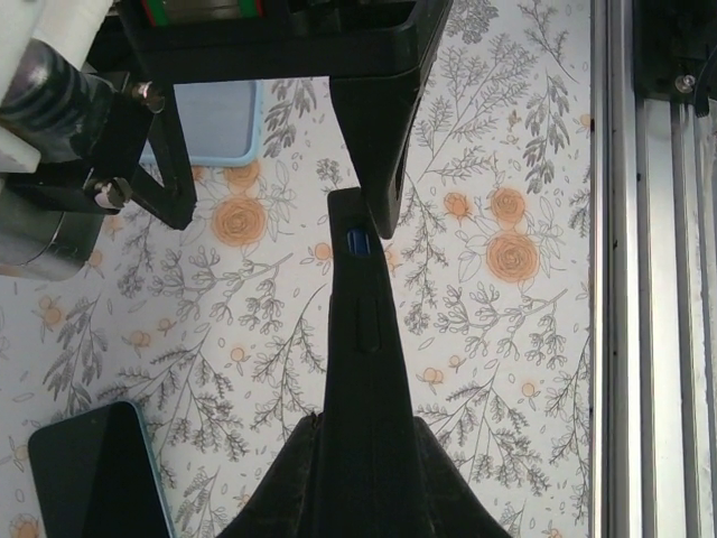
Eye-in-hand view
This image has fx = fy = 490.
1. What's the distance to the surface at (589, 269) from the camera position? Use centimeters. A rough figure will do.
36cm
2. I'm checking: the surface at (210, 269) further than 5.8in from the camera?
yes
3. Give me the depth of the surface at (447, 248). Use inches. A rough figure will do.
14in
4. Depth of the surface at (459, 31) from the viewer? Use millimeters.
403mm
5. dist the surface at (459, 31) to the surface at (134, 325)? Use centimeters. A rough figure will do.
34cm
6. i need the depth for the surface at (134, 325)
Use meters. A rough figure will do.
0.33m
